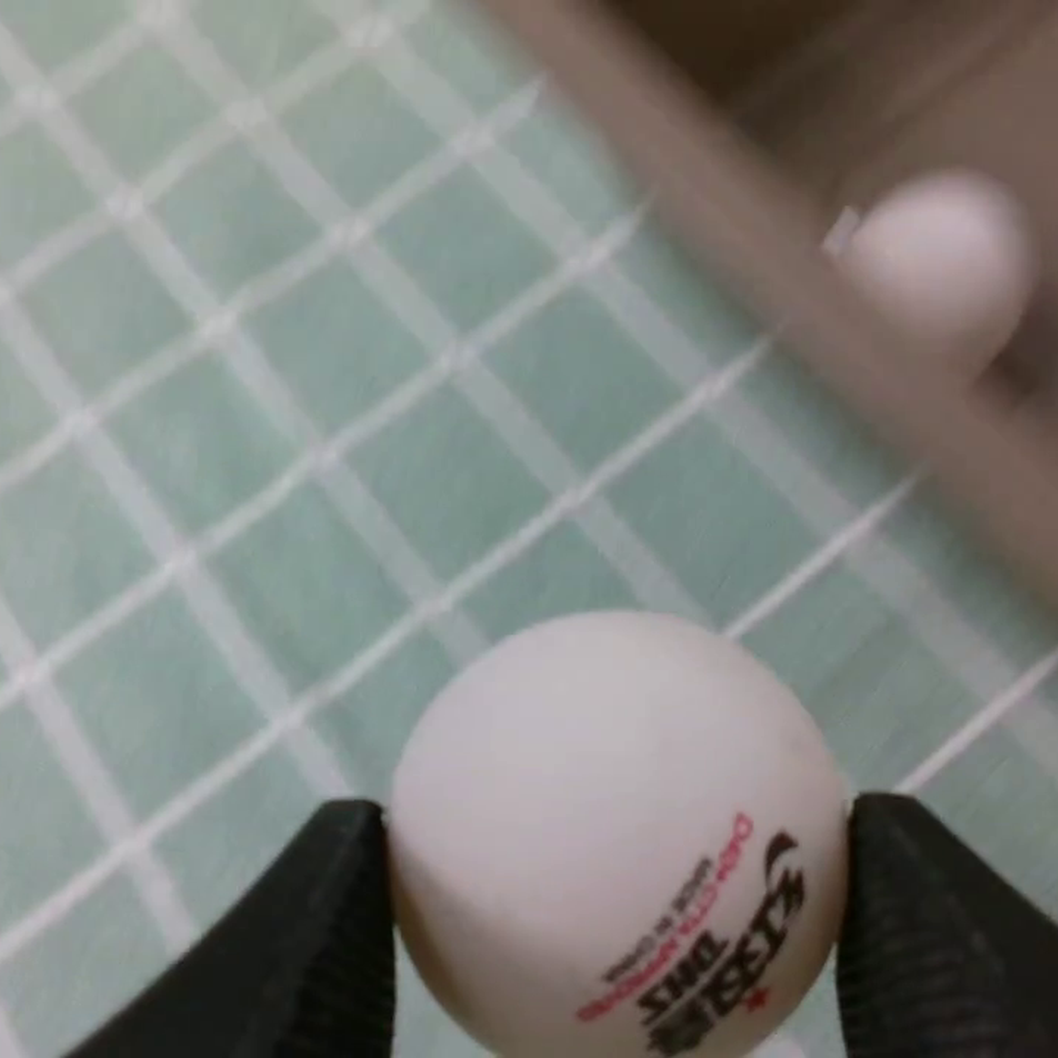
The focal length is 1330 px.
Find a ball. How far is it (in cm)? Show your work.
Position in the image: (617, 813)
Endpoints: (388, 835), (845, 835)
Apparent span = 845 − 388 = 457 px
Actual span ≈ 3.8 cm
Distance = focal length × actual span ÷ apparent span = 1330 × 3.8 ÷ 457 = 11.1 cm
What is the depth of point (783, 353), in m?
0.28
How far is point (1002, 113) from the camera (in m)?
0.28
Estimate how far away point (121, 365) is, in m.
0.31
